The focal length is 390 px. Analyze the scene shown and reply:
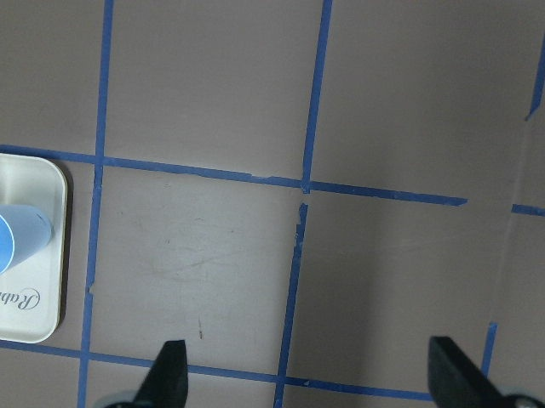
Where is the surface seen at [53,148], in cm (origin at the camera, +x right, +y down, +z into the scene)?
(-25.6, -6.6, 45.5)

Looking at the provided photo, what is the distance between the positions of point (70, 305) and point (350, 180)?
0.366 meters

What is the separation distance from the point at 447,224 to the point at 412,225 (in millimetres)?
40

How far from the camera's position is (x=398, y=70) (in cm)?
43.7

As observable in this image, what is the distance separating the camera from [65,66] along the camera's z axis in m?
0.445

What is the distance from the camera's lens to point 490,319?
0.466 m

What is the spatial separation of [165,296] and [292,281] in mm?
152

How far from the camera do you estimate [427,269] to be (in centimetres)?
46.1

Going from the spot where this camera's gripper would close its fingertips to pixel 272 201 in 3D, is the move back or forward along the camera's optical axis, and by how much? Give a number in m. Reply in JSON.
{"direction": "forward", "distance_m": 0.296}

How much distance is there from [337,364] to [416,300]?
12.2cm

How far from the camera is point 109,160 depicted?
1.494 ft

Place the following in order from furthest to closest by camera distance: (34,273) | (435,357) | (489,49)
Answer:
1. (34,273)
2. (489,49)
3. (435,357)

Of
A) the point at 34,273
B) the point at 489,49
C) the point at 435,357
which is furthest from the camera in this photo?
the point at 34,273

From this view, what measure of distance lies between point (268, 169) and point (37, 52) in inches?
11.49

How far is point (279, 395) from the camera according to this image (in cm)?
48.2

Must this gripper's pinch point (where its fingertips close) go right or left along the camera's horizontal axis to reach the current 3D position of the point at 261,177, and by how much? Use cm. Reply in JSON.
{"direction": "left", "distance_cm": 2.7}

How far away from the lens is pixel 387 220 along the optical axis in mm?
456

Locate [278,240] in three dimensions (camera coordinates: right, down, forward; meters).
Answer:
(0.005, 0.041, 0.461)

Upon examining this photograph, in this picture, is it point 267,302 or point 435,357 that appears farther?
point 267,302

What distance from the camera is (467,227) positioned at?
455 millimetres

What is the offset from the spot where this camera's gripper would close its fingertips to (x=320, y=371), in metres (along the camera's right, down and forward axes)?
(0.043, 0.143, 0.318)

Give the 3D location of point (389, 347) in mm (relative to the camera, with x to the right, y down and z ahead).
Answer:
(137, 170, 473)

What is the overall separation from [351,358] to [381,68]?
34.0 cm

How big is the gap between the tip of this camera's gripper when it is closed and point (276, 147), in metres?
0.315

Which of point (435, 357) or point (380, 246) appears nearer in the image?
point (435, 357)

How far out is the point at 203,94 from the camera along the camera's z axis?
1.459 feet
